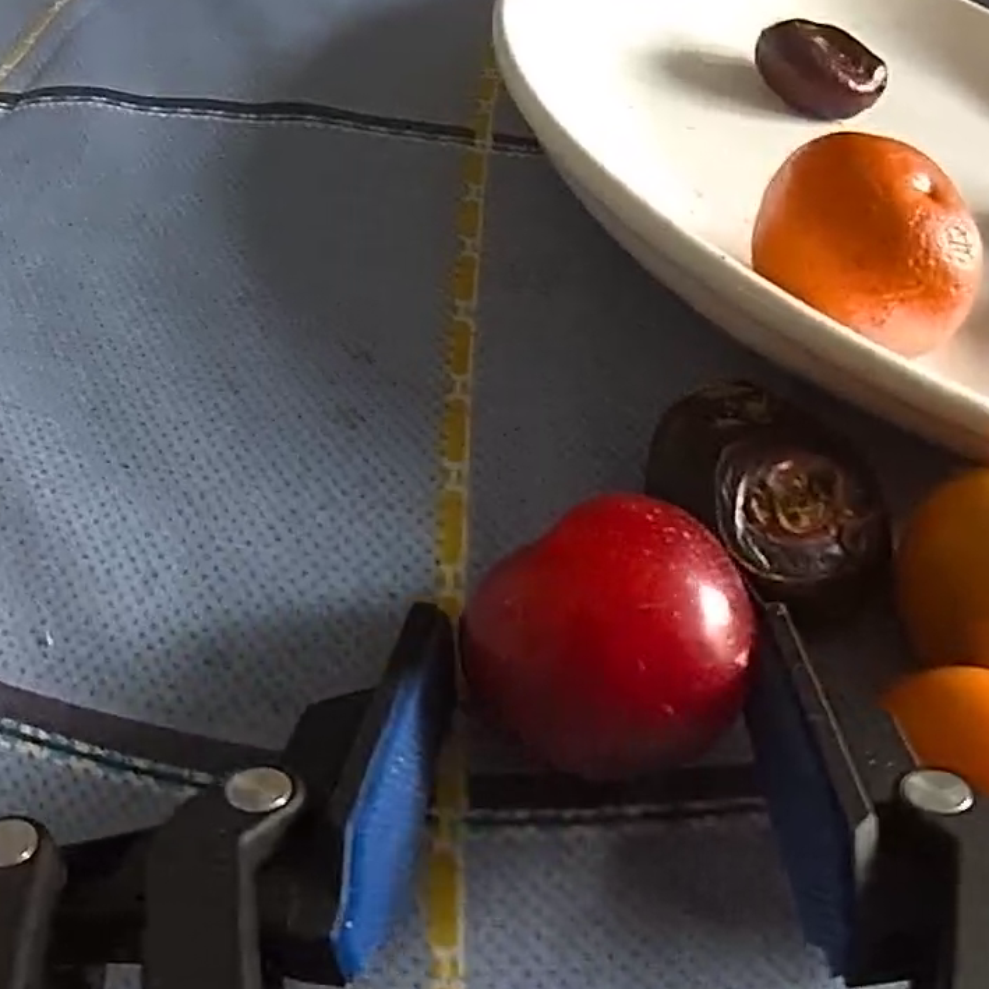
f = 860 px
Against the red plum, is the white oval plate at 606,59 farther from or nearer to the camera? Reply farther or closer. farther
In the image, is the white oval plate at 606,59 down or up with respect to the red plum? up
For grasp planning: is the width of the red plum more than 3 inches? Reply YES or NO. NO
